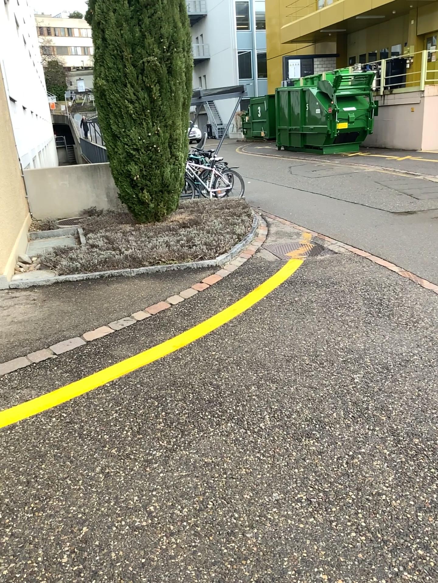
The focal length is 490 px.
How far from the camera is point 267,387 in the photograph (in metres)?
2.88

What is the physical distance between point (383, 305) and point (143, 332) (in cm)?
199

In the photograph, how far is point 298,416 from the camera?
8.45ft

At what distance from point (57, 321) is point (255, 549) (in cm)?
258

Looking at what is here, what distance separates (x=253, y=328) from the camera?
369 cm

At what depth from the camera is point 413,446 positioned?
2.31 m

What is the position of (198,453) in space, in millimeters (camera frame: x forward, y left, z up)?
(2320, 93, -805)

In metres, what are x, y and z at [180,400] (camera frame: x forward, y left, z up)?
(2.77, 0.22, -0.66)

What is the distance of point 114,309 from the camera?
4.05 m

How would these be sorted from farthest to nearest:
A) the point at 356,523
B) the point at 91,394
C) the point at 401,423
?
the point at 91,394
the point at 401,423
the point at 356,523

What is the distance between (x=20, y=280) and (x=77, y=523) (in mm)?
3274

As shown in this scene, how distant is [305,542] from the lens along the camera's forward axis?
5.98 feet

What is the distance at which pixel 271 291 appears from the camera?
4.36 meters

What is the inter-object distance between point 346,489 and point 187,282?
9.32 ft

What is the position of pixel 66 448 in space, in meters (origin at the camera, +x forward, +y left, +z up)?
(2.37, 0.74, -0.80)

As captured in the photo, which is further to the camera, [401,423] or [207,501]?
[401,423]

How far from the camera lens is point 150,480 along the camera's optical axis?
2.15 metres

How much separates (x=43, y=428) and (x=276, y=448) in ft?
3.98

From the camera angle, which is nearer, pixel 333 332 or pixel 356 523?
pixel 356 523

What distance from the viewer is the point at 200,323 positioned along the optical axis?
3770mm

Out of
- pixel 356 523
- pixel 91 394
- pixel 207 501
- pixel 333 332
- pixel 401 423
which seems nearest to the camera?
pixel 356 523

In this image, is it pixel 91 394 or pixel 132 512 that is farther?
pixel 91 394

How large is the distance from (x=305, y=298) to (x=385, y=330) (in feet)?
2.70
